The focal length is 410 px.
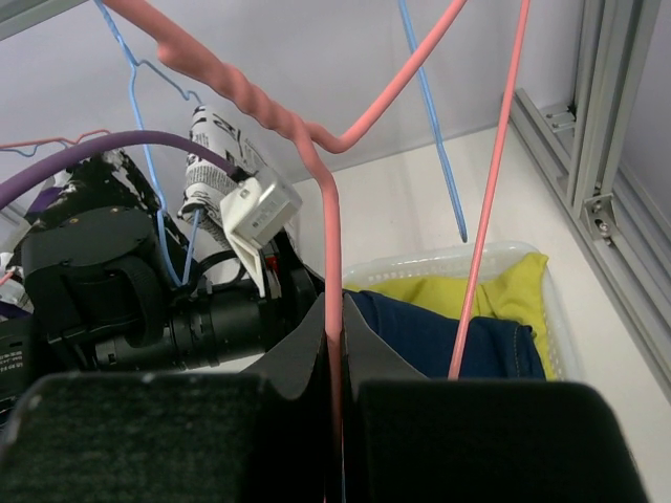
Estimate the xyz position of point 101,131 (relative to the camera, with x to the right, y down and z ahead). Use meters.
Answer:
(-0.451, -0.232, 0.766)

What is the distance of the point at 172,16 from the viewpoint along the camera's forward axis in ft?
2.02

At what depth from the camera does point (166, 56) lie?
0.07 meters

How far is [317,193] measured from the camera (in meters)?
0.82

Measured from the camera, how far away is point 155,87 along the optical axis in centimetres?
70.4

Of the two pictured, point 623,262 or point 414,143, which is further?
point 414,143

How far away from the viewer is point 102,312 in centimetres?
22.4

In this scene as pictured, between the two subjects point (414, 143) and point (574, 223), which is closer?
point (574, 223)

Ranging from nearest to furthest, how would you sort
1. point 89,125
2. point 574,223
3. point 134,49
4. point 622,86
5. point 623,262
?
point 622,86, point 623,262, point 574,223, point 134,49, point 89,125

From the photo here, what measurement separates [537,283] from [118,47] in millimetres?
705

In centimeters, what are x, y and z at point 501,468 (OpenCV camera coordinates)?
(1.2, 1.6, 3.0)

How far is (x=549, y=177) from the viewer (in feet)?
2.02

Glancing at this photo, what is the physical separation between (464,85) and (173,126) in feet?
1.77

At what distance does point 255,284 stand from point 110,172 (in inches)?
17.40

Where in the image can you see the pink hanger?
[327, 210]

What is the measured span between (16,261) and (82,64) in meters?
0.39

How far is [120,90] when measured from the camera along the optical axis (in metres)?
0.71

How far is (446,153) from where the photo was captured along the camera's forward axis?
2.507 feet
